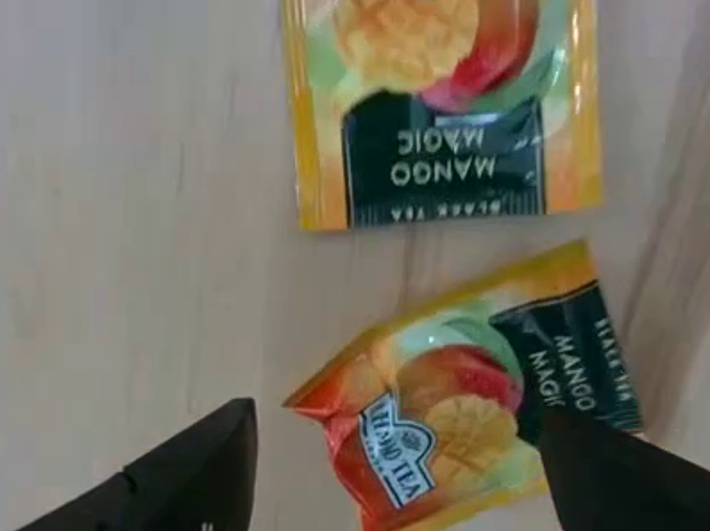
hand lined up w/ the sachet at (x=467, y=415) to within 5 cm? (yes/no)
yes

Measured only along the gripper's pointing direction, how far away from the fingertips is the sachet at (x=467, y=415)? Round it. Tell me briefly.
The approach-axis offset between the TCP and the sachet at (x=467, y=415) is 3 cm.

